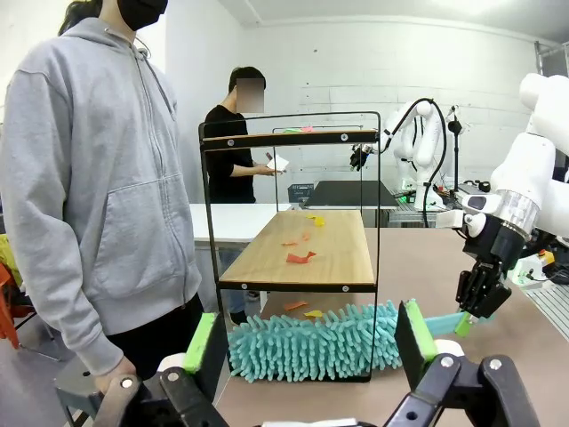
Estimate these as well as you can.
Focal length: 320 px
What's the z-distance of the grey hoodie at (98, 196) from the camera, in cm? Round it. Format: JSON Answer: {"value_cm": 44}
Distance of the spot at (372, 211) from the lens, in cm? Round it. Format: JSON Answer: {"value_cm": 205}
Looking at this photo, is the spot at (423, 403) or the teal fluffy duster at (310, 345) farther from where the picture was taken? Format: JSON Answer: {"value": "teal fluffy duster at (310, 345)"}
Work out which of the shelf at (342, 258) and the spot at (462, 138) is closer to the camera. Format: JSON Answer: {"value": "shelf at (342, 258)"}
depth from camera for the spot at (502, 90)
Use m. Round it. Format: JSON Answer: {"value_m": 3.06}
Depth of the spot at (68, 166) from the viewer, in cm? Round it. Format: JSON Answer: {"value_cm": 40}
